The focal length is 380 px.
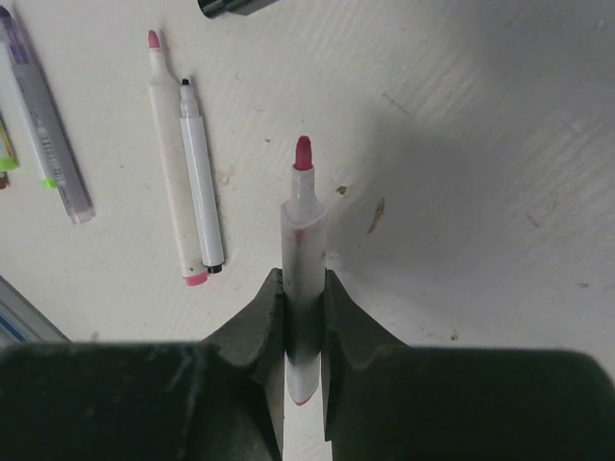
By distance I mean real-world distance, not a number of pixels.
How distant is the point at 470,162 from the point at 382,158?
0.029 meters

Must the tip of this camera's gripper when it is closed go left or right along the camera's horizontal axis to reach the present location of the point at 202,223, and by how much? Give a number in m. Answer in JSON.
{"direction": "left", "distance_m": 0.046}

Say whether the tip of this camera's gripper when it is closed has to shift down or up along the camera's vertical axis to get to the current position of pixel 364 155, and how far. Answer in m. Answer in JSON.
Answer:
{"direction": "up", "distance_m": 0.045}

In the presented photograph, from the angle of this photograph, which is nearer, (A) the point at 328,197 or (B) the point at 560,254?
(B) the point at 560,254

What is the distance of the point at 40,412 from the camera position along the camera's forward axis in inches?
1.22

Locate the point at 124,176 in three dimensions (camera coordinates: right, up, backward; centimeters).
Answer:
(-9.3, 2.9, -18.7)

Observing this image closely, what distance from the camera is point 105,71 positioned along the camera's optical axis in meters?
0.167

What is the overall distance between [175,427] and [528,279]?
0.420 ft

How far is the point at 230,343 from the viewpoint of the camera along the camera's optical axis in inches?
3.02

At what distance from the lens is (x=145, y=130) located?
170mm

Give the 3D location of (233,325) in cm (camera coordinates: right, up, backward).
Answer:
(-1.8, -2.2, -9.0)

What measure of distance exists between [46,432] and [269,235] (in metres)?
0.135

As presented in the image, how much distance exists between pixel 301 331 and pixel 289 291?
1.5cm

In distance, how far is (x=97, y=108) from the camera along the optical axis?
178mm

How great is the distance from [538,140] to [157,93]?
0.451 ft

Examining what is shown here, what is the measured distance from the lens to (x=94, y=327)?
0.255 metres

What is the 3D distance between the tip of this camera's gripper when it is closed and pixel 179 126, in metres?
0.082

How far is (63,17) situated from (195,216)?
0.107m

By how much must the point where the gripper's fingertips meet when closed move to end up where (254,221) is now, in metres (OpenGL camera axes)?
(-0.023, 0.023, -0.015)

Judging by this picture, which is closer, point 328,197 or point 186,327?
point 328,197

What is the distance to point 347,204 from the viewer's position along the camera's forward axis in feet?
0.469

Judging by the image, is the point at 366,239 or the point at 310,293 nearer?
the point at 310,293

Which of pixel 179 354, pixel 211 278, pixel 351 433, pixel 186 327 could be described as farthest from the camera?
pixel 186 327

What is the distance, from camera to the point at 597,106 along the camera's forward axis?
10.2 centimetres

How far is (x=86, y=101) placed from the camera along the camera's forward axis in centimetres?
17.9

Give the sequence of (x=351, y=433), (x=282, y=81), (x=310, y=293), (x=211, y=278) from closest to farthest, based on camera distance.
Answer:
(x=351, y=433) < (x=310, y=293) < (x=282, y=81) < (x=211, y=278)

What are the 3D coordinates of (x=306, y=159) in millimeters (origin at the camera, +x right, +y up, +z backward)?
(-1, 19, -96)
